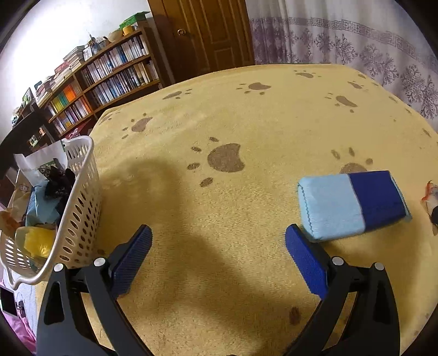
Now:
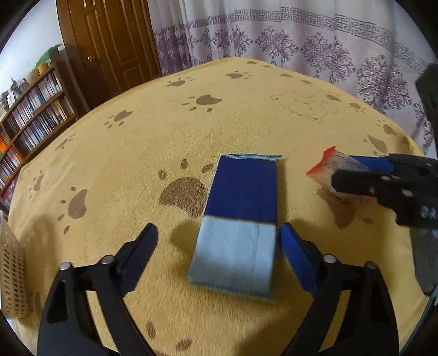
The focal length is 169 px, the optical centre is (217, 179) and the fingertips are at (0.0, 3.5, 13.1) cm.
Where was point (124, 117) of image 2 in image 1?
[262, 89]
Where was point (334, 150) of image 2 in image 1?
[431, 183]
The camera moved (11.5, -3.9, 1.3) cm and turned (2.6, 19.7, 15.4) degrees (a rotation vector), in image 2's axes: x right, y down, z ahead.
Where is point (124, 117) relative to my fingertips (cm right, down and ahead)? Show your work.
Match in image 1: (262, 89)
Lens distortion: too large to triangulate
Depth by eye: about 26.2 cm
Right of the camera: about -17.2 cm
Down from the camera: about -11.4 cm
From the fingertips = (right, down, depth) - fingertips = (-17.2, -11.4, 26.2) - (0.0, 3.5, 13.1) = (-17.2, -14.9, 13.1) cm
Is that point where the fingertips would close? no
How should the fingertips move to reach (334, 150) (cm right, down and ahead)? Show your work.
Match in image 1: (431, 183)
Lens distortion: too large to triangulate
Depth by eye: about 13.9 cm
Right of the camera: about 11.8 cm
Down from the camera: about -2.9 cm
From the fingertips = (right, down, depth) - fingertips = (11.8, -2.9, 13.9) - (0.0, 3.5, 13.1) = (11.8, -6.4, 0.8) cm
Is that point where the fingertips would close? no
